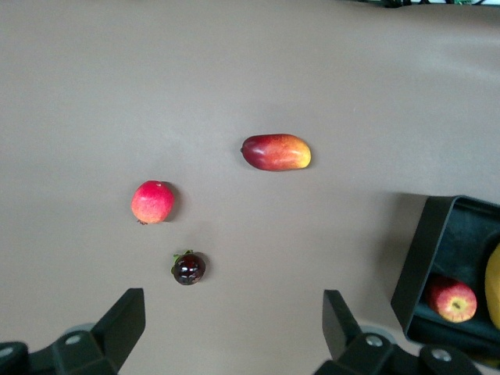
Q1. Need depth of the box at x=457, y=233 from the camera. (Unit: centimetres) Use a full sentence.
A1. The box at x=457, y=233 sits 54.4 centimetres from the camera.

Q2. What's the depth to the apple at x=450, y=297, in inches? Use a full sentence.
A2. The apple at x=450, y=297 lies at roughly 19.3 inches from the camera.

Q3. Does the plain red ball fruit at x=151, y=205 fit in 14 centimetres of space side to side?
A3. Yes

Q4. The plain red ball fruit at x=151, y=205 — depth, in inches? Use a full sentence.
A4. The range from the camera to the plain red ball fruit at x=151, y=205 is 21.2 inches.

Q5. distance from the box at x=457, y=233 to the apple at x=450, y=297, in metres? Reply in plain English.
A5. Straight-line distance, the box at x=457, y=233 to the apple at x=450, y=297: 0.119 metres.

